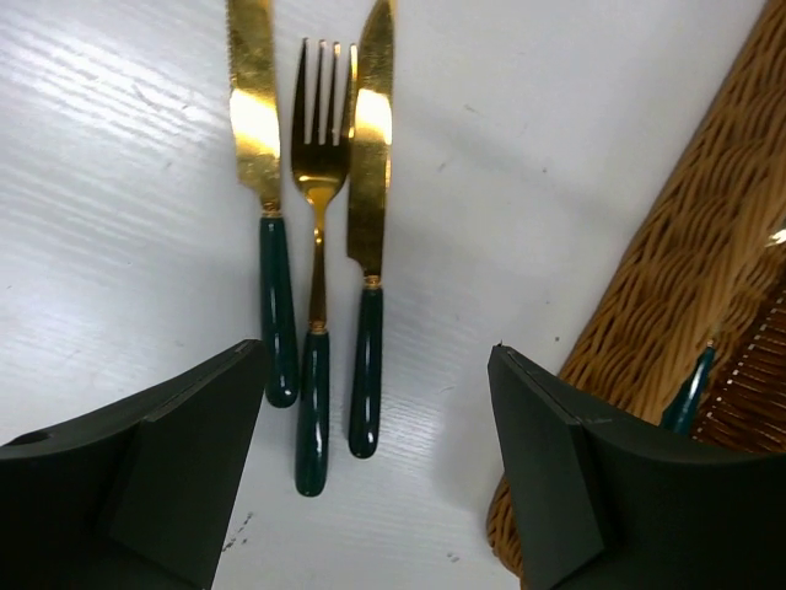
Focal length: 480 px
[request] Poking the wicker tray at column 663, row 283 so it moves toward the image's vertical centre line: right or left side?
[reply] right
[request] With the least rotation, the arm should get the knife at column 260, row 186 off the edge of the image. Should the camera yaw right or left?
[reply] right
